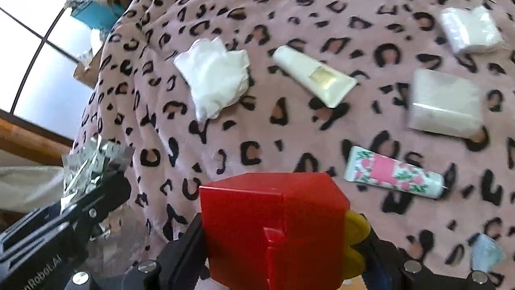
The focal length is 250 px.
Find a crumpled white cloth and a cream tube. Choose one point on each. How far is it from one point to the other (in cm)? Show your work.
Crumpled white cloth: at (216, 77), depth ≈ 28.2 cm
Cream tube: at (314, 75), depth ≈ 27.3 cm
Offset in the image plane ≈ 11.6 cm
Depth offset = 28.2 - 27.3 = 0.9 cm
Total distance = √(offset in the image plane² + depth offset²) = √(11.6² + 0.9²) = 11.6 cm
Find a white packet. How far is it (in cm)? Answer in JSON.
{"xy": [445, 105], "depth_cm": 20.2}
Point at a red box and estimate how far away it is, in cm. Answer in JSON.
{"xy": [272, 234], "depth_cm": 7.9}
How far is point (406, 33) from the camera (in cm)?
26.9
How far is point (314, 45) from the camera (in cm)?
30.5
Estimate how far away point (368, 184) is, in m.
0.247
